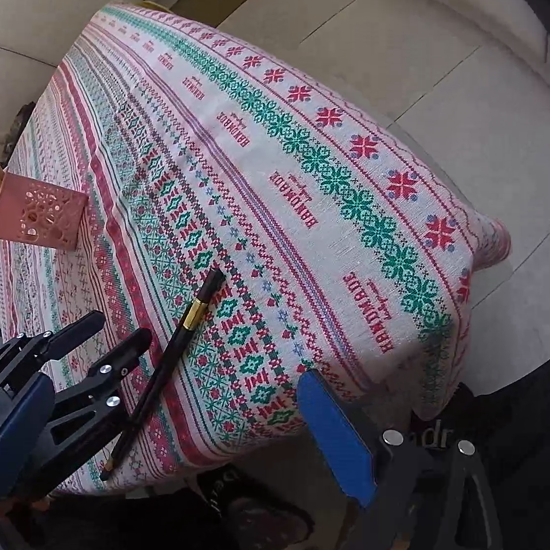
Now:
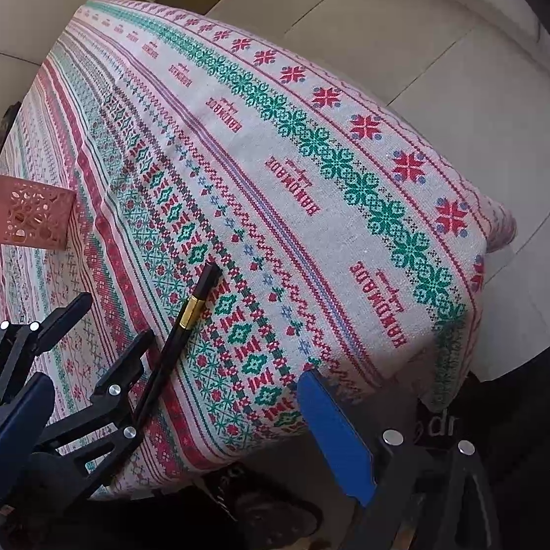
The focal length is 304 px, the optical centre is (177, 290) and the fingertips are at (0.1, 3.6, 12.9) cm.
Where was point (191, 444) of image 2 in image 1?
[189, 440]
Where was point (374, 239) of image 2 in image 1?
[366, 251]
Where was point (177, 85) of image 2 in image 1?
[190, 97]
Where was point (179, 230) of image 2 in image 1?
[186, 237]
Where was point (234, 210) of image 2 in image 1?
[239, 220]
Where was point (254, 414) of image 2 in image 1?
[249, 412]
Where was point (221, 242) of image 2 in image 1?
[225, 249]
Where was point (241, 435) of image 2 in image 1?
[236, 432]
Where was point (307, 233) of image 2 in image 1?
[305, 244]
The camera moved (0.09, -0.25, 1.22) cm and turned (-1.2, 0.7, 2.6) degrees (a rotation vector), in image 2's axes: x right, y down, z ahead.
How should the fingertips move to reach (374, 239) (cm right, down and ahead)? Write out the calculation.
Match in image 1: (366, 251)
Lens distortion: too large to triangulate
Depth ≈ 11.2 cm
Right of the camera ≈ 8.7 cm
Down from the camera ≈ -2.3 cm
Offset = (right, down, depth) − fingertips = (8.7, -2.3, 11.2) − (0.1, 3.6, 12.9) = (8.6, -5.9, -1.7) cm
If I closed now, would that point be between the fingertips? no
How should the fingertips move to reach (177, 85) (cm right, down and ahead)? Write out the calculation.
Match in image 1: (190, 97)
Lens distortion: too large to triangulate
Depth ≈ 20.2 cm
Right of the camera ≈ 0.0 cm
Down from the camera ≈ -16.4 cm
Offset = (right, down, depth) − fingertips = (0.0, -16.4, 20.2) − (0.1, 3.6, 12.9) = (-0.1, -20.0, 7.3) cm
If I closed now, would that point be between the fingertips? no
